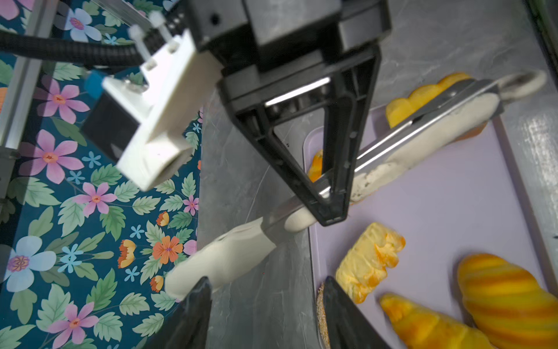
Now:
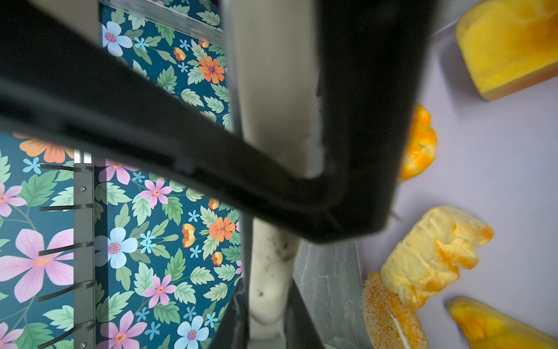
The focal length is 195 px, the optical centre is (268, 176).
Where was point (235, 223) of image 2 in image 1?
[183, 244]
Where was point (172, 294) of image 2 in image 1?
[90, 328]
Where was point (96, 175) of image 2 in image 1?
[17, 165]
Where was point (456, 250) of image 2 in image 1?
[387, 252]
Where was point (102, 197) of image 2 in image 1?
[18, 194]
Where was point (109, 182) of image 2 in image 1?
[33, 178]
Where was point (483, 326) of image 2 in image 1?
[401, 309]
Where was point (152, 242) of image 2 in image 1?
[77, 258]
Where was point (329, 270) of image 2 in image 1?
[285, 285]
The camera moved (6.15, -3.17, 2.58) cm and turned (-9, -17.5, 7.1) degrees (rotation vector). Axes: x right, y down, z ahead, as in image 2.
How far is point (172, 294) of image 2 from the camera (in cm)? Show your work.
Match in image 1: (90, 328)
Lens distortion: small, but non-square pixels can throw off triangulation
Estimated depth ≈ 51.8 cm
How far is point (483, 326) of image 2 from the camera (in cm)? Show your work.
Match in image 1: (401, 309)
Lens distortion: small, but non-square pixels can throw off triangulation
Estimated depth ≈ 18.0 cm
